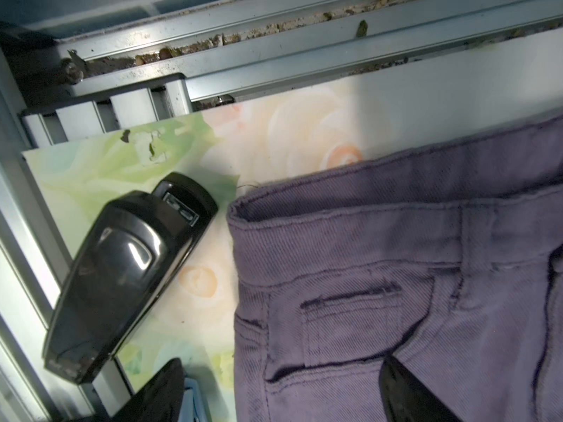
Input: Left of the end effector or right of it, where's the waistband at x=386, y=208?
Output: right
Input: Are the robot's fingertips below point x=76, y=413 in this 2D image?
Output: no
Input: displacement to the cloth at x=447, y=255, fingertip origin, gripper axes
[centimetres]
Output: right by 8.9, up by 2.0, forward by 4.2
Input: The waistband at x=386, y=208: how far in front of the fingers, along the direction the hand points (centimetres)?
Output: 4.5
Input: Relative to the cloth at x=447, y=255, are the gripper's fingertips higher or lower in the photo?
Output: lower
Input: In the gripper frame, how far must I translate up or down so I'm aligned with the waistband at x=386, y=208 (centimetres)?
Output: up by 4.3
